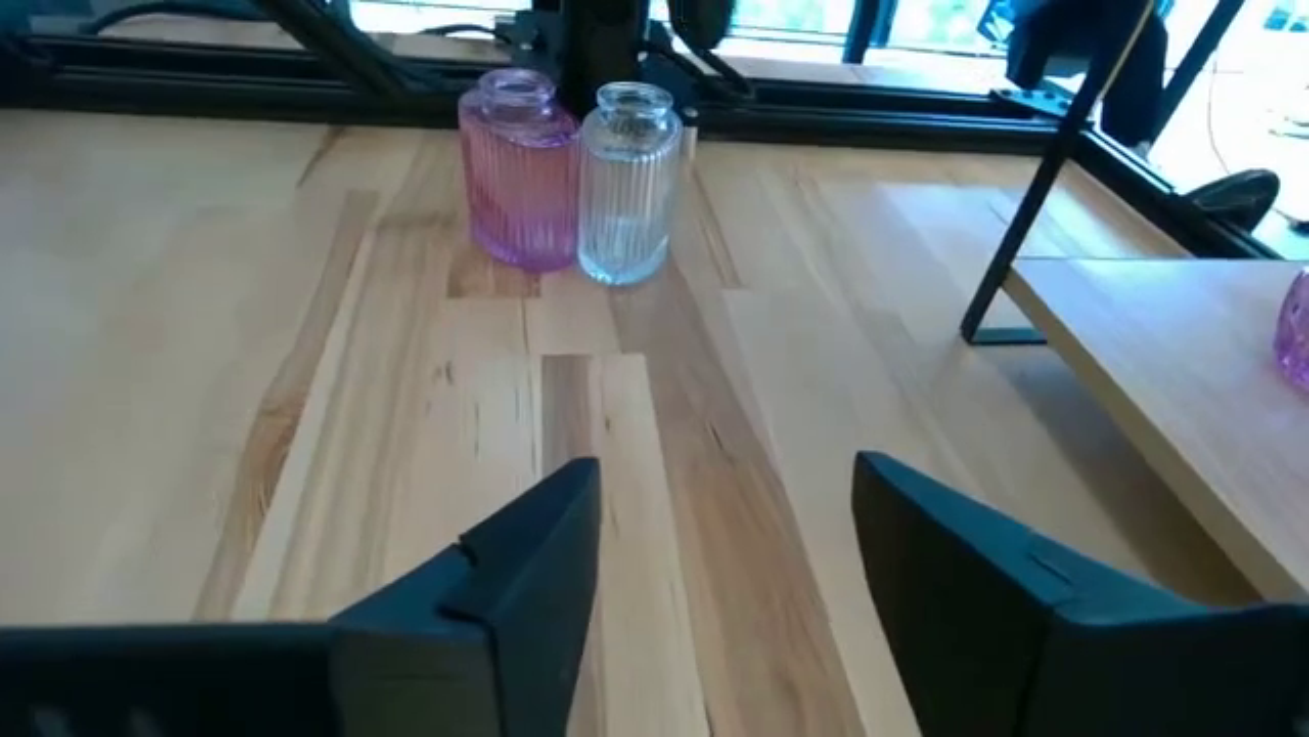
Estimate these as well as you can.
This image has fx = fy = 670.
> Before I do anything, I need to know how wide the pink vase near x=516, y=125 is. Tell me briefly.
5.3 cm or so.
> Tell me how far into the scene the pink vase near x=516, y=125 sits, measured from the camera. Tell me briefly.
Depth: 29.3 cm.
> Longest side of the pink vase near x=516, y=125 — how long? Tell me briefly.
Maybe 8.8 cm.
